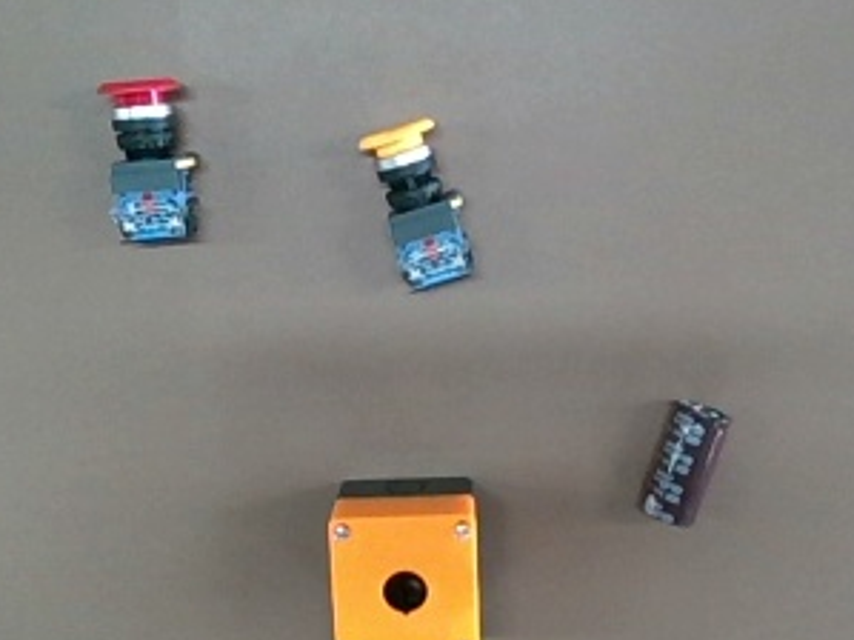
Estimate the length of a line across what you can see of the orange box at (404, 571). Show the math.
Physical span ≈ 7.0 cm
Opposite edges: (333, 574), (476, 569)
Span in pixels = √((476 − 333)² + (574 − 569)²) = 143 px
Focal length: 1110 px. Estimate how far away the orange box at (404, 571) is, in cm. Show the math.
Depth = focal length × physical span / span in pixels = 1110 × 7.0 / 143 = 54.3 cm
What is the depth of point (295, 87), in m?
0.555
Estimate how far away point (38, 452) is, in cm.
59.1
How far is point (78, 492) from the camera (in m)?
0.597
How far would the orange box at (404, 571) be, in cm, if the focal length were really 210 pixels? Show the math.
Depth = focal length × physical span / span in pixels = 210 × 7.0 / 143 = 10.3 cm
